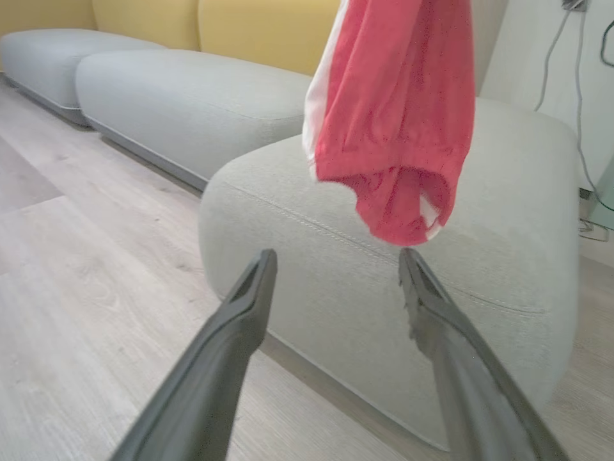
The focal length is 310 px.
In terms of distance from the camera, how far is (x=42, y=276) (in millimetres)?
789

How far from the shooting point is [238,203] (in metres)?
0.484

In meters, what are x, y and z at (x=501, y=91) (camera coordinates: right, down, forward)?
(0.837, -0.606, 1.231)

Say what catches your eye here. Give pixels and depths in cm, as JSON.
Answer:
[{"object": "seat cushion", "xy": [513, 193], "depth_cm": 43.4}]

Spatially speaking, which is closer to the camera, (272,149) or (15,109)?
(272,149)

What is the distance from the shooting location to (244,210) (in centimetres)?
47.6

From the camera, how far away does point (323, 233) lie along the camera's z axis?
0.404 m

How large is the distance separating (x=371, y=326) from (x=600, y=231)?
118.9 centimetres

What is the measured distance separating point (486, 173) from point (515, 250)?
0.196 m

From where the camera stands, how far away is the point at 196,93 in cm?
91.4

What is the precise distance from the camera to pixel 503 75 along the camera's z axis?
3.951 ft

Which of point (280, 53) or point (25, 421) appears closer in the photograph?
point (25, 421)

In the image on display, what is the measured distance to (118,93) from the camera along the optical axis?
1158mm

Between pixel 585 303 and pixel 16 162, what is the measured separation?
1.965m

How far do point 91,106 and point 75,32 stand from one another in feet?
2.700

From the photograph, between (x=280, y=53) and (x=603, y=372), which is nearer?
(x=603, y=372)

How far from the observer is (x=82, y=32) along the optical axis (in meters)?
1.797

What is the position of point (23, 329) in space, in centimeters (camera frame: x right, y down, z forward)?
(-56.3, 19.7, 66.7)
